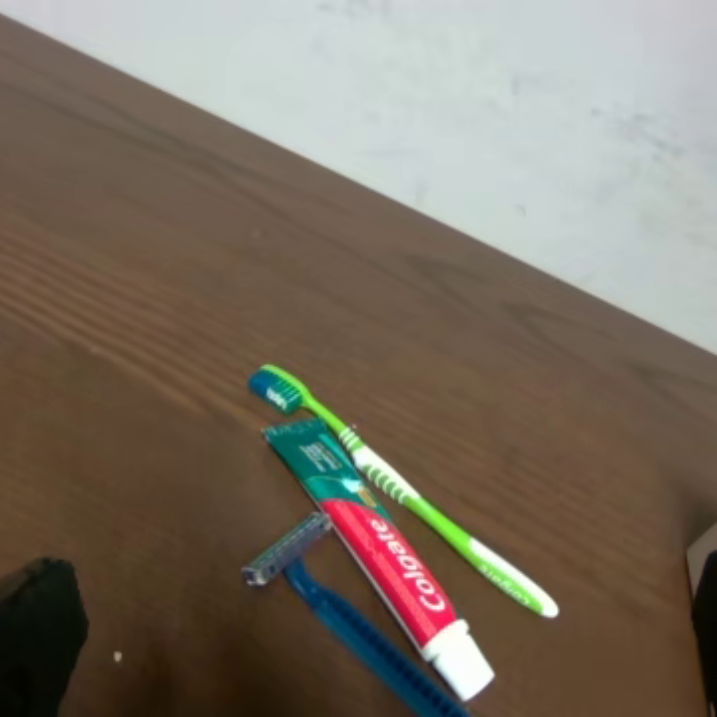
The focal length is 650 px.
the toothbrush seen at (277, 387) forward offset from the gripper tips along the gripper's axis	220 mm
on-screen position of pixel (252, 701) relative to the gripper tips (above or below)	below
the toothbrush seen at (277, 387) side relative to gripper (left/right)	left
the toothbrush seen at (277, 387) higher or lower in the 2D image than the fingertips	higher
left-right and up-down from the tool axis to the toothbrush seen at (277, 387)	left by 49 mm; down by 86 mm
